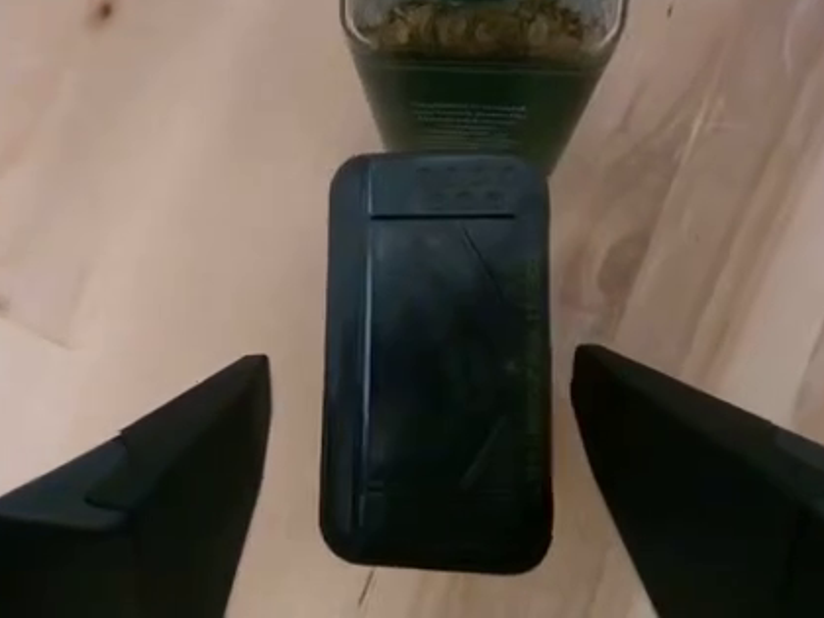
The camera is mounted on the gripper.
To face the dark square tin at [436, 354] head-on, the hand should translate 0.000 m right and 0.015 m up.
